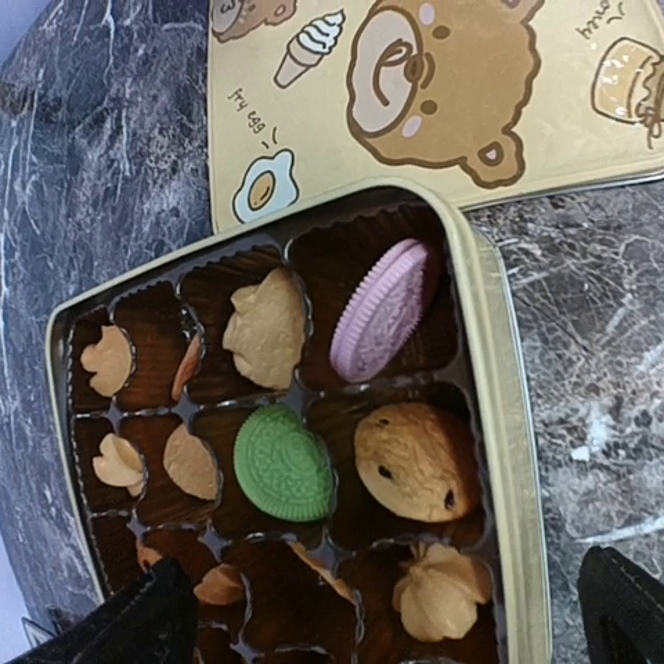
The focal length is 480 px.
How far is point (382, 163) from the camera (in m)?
0.155
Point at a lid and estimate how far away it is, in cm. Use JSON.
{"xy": [480, 100], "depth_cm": 14.1}
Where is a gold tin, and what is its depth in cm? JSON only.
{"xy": [170, 300], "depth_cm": 15.4}
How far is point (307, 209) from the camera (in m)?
0.115
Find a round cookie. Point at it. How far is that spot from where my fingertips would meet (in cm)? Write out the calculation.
Where the fingertips would meet: at (389, 585), depth ≈ 9.2 cm
Round cookie: at (415, 462), depth ≈ 12.0 cm
Forward = object depth − fingertip depth = 12.0 − 9.2 = 2.8 cm
Right of the fingertips ≈ 0.7 cm
Down from the fingertips ≈ -2.1 cm
Straight-line distance = √(forward² + right² + down²) = √(2.8² + 0.7² + (-2.1)²) = 3.6 cm
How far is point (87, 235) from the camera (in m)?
0.247
